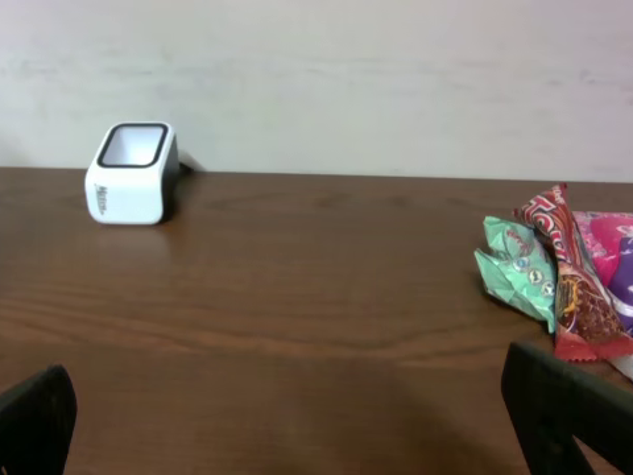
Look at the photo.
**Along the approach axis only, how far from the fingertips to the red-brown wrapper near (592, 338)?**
17.4 centimetres.

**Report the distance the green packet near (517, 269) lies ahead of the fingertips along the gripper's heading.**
23.6 centimetres.

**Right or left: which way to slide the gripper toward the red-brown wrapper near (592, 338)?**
Right.

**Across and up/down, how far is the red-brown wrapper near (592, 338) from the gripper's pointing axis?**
Right 22.5 centimetres; down 12.1 centimetres.

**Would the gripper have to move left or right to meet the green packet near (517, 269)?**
Right.

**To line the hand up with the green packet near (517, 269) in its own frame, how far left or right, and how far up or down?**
Right 19.8 centimetres; down 9.9 centimetres.

